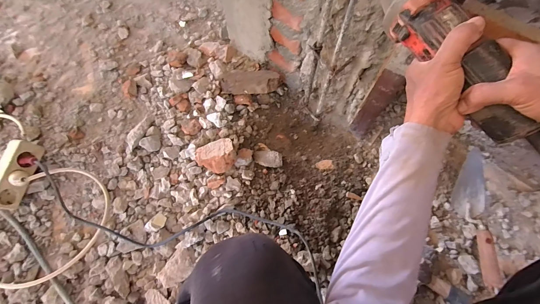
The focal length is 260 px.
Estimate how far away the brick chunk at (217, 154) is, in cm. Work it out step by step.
Edges: (194, 156), (236, 156)
Actual size ≈ 10.0 cm
Size in the image = 236 - 194 = 42 px
Distance = focal length · actual size / size in the image = 260 · 10.0 / 42 = 61.9 cm
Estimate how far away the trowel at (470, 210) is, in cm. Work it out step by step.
Edges: (472, 147), (496, 290)
Actual size ≈ 34.3 cm
Size in the image = √((496 - 472)² + (290 - 147)²) = 145 px
Distance = focal length · actual size / size in the image = 260 · 34.3 / 145 = 61.5 cm
